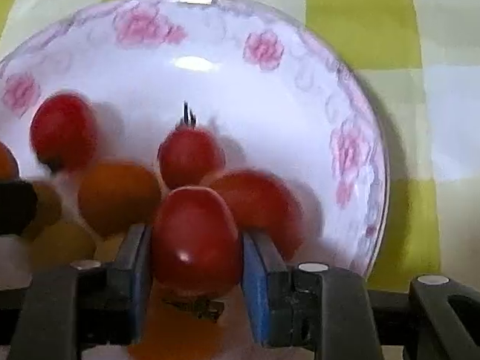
If a tool sweeps the red tomato seen at (193,240) leftward in the camera image, does the red tomato seen at (193,240) get closer to the fruit seen at (61,127)?
Answer: yes
Counting the red tomato seen at (193,240) and the fruit seen at (61,127), how many lie further right in the image than the fruit seen at (61,127): one or none?
Answer: one
